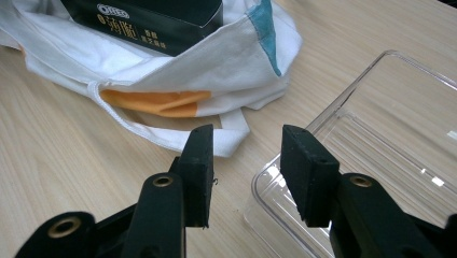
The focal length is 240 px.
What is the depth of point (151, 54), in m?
0.268
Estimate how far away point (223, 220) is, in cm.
18.1
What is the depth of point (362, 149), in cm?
21.6
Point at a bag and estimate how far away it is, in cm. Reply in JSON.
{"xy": [227, 75], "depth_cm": 17.9}
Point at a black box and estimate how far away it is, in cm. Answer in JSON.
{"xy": [165, 25], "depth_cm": 23.0}
